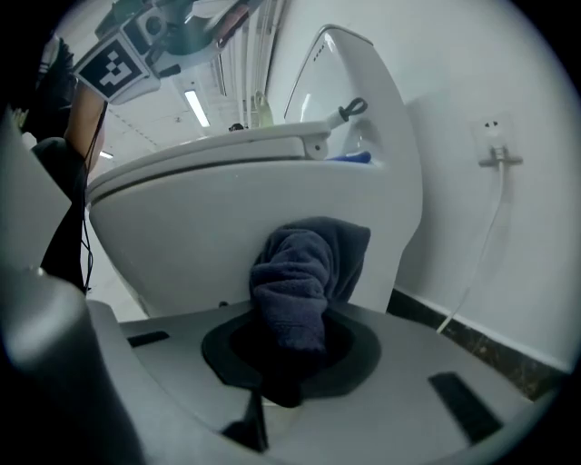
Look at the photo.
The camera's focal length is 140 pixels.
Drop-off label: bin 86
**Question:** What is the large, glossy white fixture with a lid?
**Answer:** A toilet

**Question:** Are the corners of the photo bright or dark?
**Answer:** The corners are dark, as the wide-angle view fades to black there.

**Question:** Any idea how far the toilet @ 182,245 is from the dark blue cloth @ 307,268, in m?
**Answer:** 0.10 meters

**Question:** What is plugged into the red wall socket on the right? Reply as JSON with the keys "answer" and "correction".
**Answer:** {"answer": "a plug with a white cord", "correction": "the wall socket is white, not red"}

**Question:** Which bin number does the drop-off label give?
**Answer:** The drop-off label gives bin 86.

